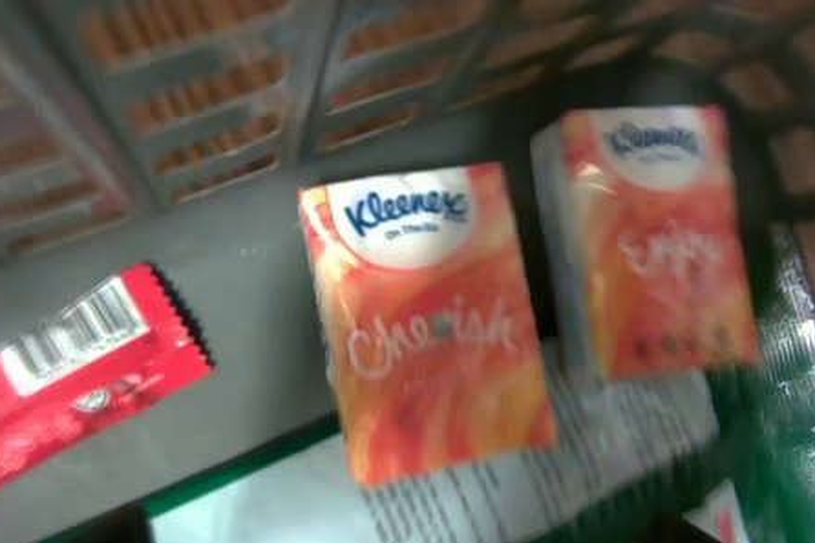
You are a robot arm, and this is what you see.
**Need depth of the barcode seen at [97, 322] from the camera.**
Somewhere near 5.7 in.

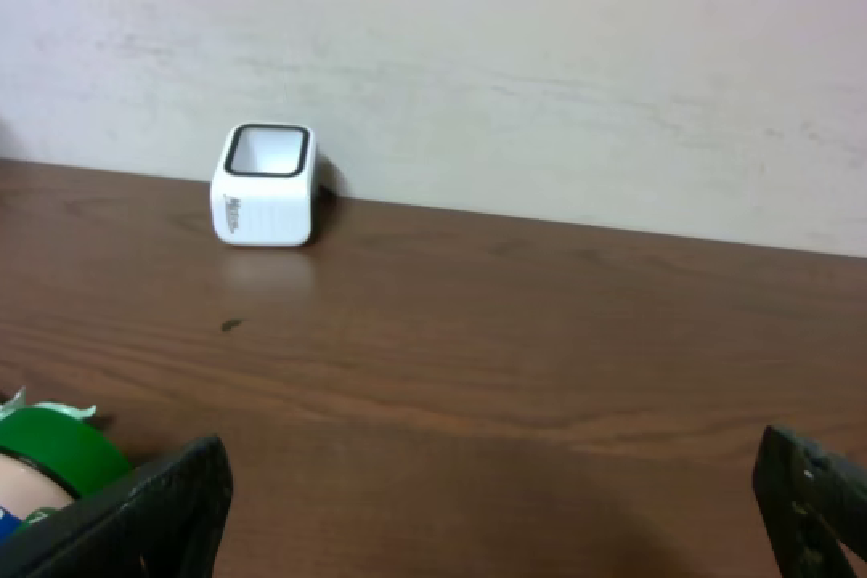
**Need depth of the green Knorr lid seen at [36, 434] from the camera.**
Somewhere near 8.4 in.

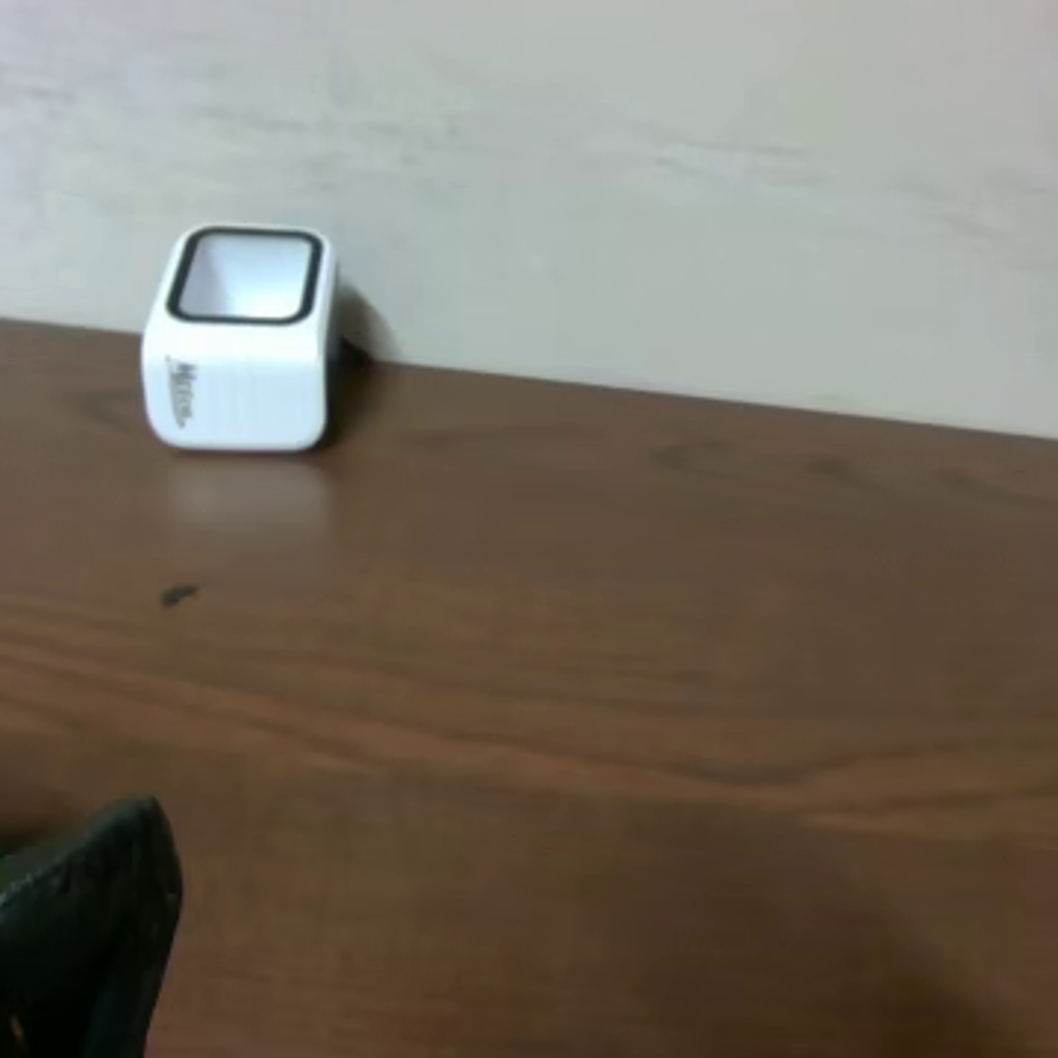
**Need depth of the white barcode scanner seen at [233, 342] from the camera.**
Somewhere near 18.4 in.

